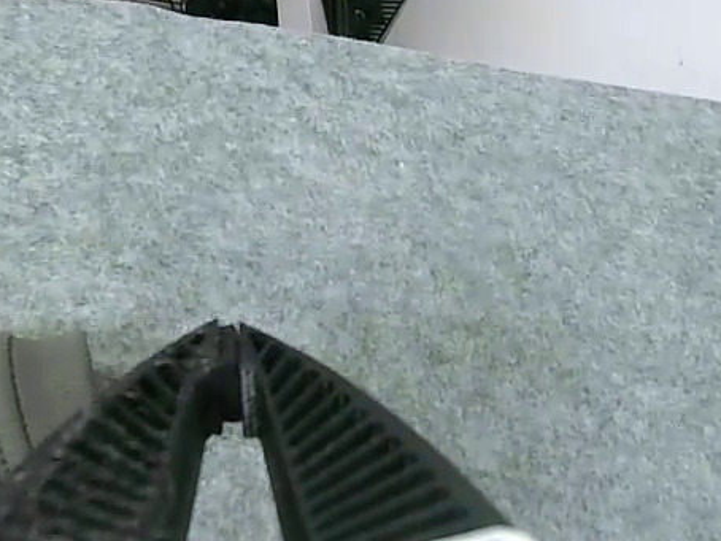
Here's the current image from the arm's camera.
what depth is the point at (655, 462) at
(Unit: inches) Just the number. 9.8
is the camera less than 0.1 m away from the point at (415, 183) no
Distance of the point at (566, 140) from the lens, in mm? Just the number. 298
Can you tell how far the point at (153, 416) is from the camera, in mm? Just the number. 105
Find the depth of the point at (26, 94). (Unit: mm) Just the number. 233
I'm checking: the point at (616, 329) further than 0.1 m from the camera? yes
